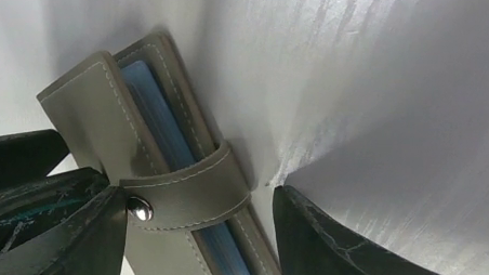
Prompt: Distance of the card holder at (198, 194) from the lens? (Unit: metres) Answer in JSON.
Response: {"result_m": 0.151}

